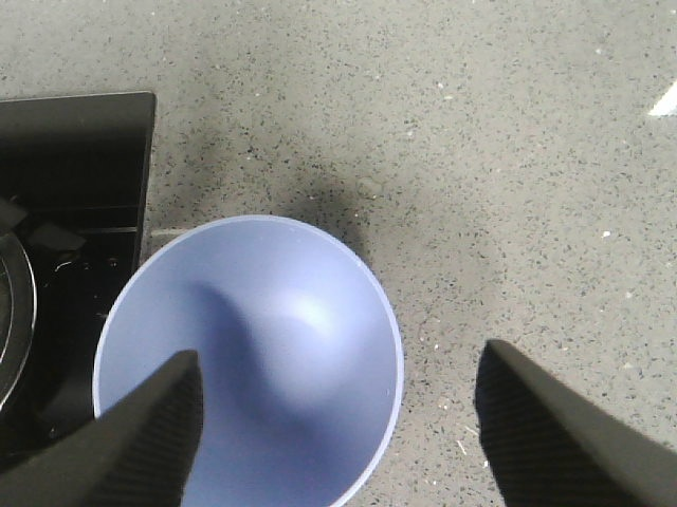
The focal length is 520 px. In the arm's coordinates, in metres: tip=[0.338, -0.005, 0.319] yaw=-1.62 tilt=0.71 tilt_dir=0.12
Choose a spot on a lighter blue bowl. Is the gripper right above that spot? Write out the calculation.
Lighter blue bowl: pixel (288, 319)
Going straight down, the gripper lands at: (386, 402)
Offset right in the picture ≈ -0.061 m
Offset up in the picture ≈ 0.052 m
Picture right, in the arm's axes = (cos(yaw), sin(yaw)) = (cos(-1.62), sin(-1.62)) = (-0.049, -0.999)
Picture up, in the arm's axes = (-sin(yaw), cos(yaw)) = (0.999, -0.049)
Move = offset right × picture right + offset up × picture up = -0.061 × (-0.049, -0.999) + 0.052 × (0.999, -0.049) = (0.055, 0.058) m
New position = tip + move = (0.338, -0.005) + (0.055, 0.058) = (0.393, 0.053) m
Length of the move = √(0.055² + 0.058²) = 0.080 m
Lined up (within 0.02 m)? 0.080 ≥ 0.02, so no
